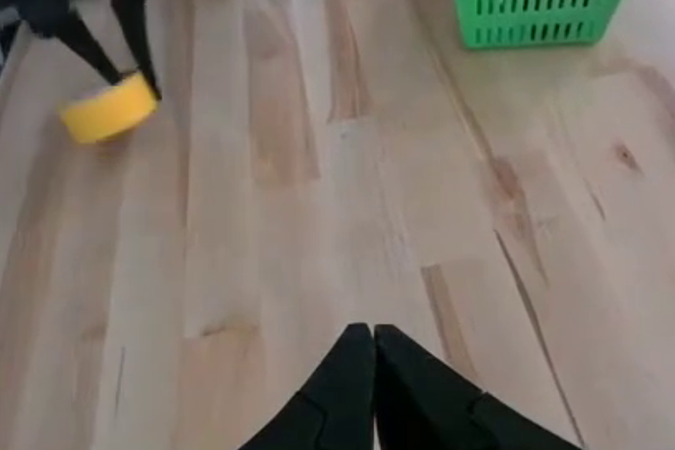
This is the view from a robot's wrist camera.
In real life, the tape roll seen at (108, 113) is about 64 millimeters long.
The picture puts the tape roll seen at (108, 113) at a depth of 364 millimeters.
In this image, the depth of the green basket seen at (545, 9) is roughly 336 millimeters.
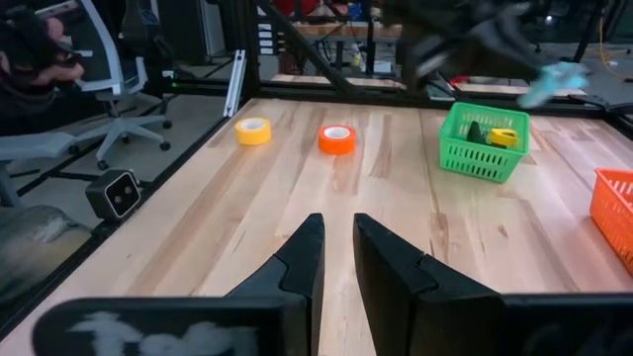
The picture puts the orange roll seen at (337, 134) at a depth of 545 millimeters.
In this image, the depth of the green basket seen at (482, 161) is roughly 440 millimeters.
